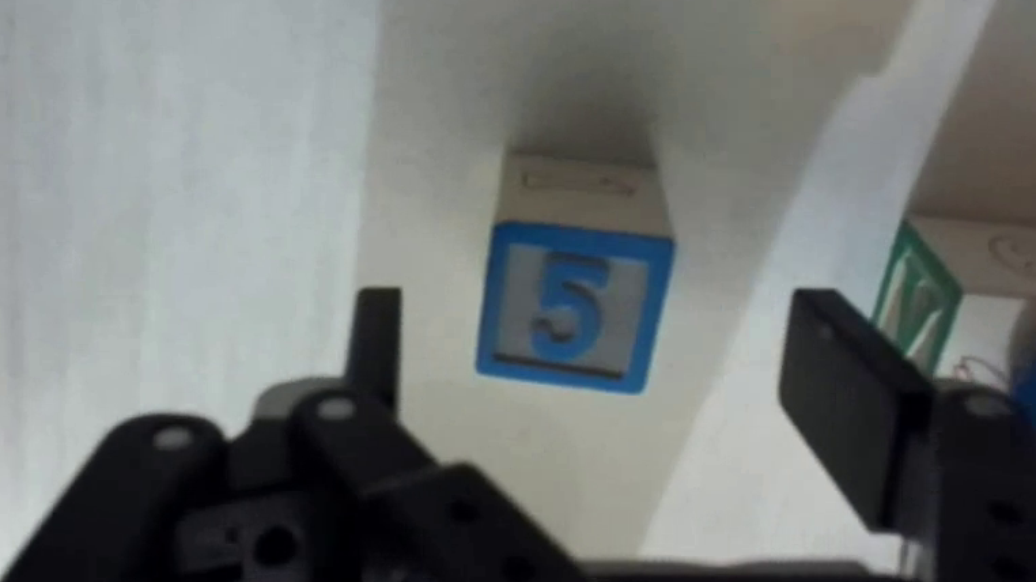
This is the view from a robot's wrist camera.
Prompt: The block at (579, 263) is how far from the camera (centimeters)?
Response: ~15.8cm

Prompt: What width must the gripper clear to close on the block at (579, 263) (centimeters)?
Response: ~2.8cm

